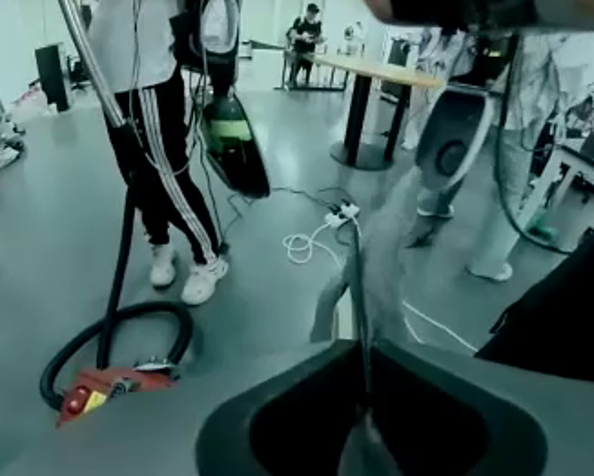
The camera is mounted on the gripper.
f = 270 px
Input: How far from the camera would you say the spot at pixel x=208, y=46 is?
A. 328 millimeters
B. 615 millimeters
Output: B
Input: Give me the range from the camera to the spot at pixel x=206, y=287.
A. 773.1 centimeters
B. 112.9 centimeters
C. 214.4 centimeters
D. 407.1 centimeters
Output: B
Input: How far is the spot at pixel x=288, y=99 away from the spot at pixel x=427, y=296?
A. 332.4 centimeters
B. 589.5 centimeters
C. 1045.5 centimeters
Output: A
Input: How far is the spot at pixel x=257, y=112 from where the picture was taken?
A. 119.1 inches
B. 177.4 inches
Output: A
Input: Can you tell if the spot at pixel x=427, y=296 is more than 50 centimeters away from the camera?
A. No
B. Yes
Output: B
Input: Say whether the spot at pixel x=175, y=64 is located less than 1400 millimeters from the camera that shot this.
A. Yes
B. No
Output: A
